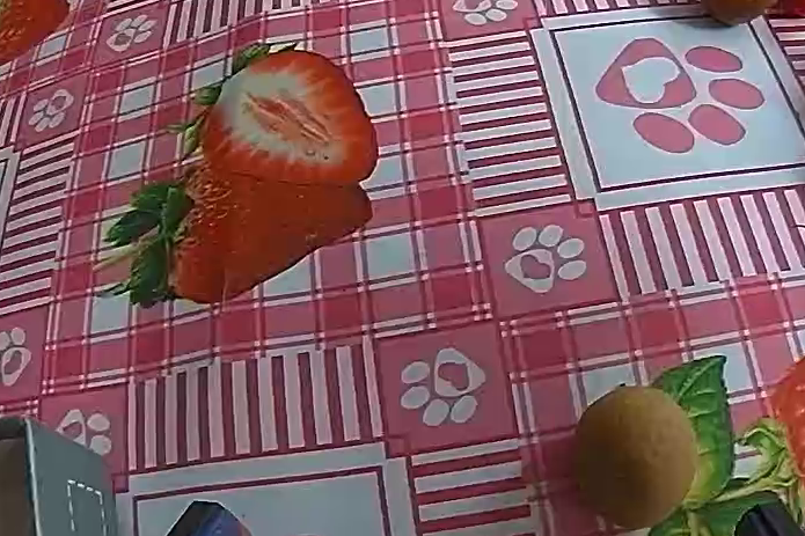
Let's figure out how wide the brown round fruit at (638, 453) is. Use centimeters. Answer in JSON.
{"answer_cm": 2.4}
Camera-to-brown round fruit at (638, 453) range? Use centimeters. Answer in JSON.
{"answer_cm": 13.0}
